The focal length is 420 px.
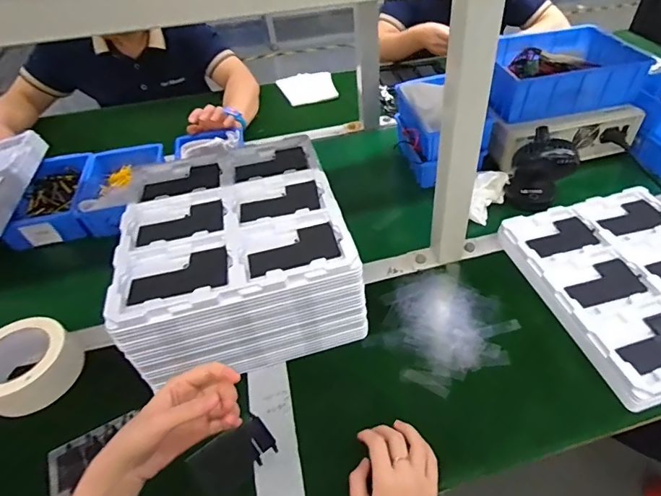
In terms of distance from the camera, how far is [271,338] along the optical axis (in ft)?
1.749

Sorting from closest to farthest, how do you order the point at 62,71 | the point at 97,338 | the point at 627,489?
the point at 97,338 < the point at 627,489 < the point at 62,71

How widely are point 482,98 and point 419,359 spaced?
1.081ft

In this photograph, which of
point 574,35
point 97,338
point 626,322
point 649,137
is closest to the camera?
point 626,322

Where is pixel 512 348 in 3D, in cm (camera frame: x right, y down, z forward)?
(24.0, 13.2, 53.7)

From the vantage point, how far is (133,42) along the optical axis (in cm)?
110.8

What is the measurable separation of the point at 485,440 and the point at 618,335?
0.217m

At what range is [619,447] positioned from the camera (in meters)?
0.975

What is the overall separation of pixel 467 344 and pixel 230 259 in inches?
12.66

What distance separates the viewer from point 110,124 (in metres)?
1.219

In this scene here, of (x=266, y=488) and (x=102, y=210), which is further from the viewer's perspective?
(x=102, y=210)

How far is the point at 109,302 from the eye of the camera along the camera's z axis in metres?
0.485

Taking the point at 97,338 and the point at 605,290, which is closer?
the point at 605,290

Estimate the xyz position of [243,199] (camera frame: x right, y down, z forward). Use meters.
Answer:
(-0.119, -0.067, 0.603)

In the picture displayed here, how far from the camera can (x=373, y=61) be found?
88.8 centimetres

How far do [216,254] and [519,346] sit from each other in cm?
40.5

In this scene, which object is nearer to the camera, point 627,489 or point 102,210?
point 102,210

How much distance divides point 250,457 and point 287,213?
29.5 cm

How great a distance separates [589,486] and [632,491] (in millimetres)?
98

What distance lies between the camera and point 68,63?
1164mm

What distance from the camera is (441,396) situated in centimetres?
50.5

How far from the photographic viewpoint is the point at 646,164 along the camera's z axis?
74.9 cm

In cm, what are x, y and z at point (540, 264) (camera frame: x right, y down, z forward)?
(30.7, 2.5, 59.0)
